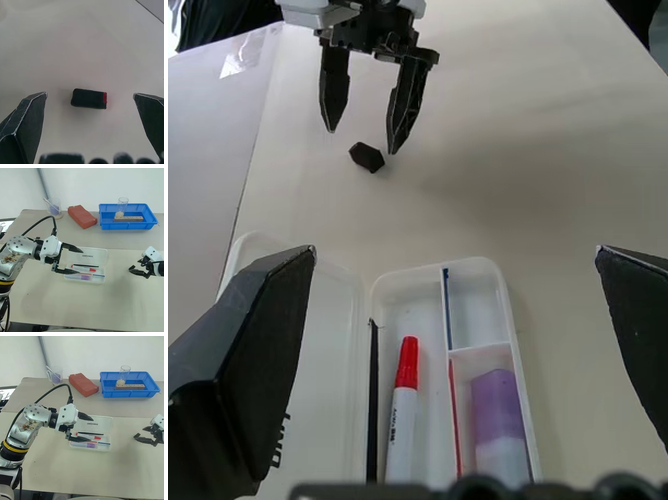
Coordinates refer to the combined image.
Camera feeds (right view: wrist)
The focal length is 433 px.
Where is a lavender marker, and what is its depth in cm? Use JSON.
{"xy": [494, 417], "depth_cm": 21.6}
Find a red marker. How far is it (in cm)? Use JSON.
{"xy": [403, 400], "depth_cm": 23.9}
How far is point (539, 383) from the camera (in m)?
0.237
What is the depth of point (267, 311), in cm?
7.4
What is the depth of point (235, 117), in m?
0.515
